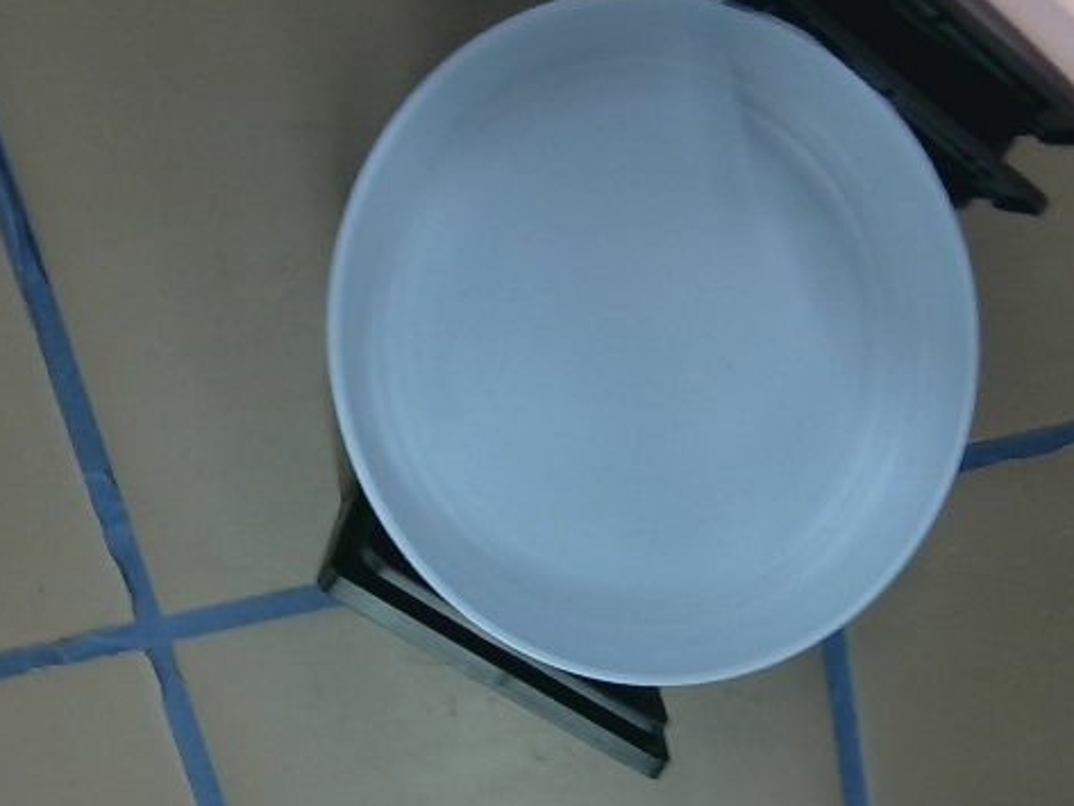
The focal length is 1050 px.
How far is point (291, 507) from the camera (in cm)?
36.5
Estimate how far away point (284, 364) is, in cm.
35.1
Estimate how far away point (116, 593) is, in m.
0.366
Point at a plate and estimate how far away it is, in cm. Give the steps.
Pixel: (655, 300)
Opposite edges: (330, 337), (975, 337)
Span in the image = 975 - 330 = 645 px
Actual span ≈ 18.7 cm
Distance = focal length × actual span / span in the image = 1050 × 18.7 / 645 = 30.4 cm
